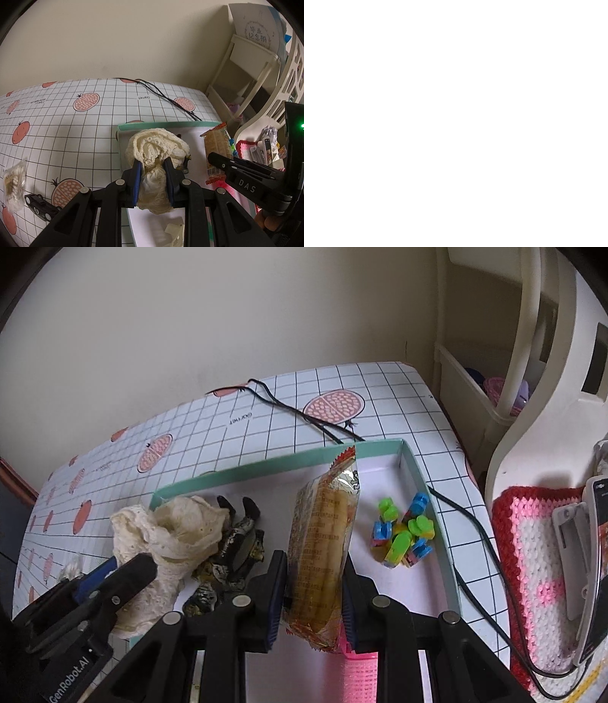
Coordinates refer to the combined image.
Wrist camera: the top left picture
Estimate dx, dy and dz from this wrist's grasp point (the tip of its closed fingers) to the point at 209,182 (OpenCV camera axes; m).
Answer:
(0.086, 0.041, 0.014)

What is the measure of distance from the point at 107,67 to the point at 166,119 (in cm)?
28.5

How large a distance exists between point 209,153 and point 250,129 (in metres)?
0.208

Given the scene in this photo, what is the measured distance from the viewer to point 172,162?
115 millimetres

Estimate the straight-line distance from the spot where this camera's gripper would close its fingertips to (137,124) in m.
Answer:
0.078

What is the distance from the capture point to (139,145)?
115 mm

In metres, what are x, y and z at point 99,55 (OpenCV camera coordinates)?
(-0.174, -0.252, 0.301)

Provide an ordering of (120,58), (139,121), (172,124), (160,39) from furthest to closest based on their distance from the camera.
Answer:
(120,58), (160,39), (139,121), (172,124)

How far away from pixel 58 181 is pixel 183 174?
0.587ft

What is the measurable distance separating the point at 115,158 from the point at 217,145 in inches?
6.56

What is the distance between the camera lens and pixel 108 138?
0.644 feet

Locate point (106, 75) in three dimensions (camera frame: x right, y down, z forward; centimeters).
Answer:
(-16.2, -20.1, 36.8)

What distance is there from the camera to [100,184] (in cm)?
14.6

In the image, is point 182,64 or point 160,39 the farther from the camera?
point 182,64

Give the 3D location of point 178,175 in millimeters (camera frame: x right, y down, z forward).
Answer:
(22, 35, 86)

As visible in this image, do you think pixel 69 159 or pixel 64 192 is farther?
pixel 69 159

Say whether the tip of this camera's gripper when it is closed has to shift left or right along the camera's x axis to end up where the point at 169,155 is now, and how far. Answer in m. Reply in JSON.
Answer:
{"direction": "right", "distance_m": 0.018}

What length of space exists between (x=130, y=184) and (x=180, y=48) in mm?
424

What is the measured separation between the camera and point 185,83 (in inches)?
17.60

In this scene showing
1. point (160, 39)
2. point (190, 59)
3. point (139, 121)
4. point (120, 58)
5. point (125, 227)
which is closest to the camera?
point (125, 227)

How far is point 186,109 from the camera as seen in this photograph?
29.7 cm

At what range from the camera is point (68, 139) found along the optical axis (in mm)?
173

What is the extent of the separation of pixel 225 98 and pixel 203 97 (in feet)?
0.800

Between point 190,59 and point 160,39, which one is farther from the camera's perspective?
point 190,59

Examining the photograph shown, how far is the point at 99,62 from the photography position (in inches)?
12.63

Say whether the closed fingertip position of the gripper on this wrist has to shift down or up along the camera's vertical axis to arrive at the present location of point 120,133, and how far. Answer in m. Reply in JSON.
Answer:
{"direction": "up", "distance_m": 0.030}

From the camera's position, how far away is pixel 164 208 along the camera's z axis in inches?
3.45
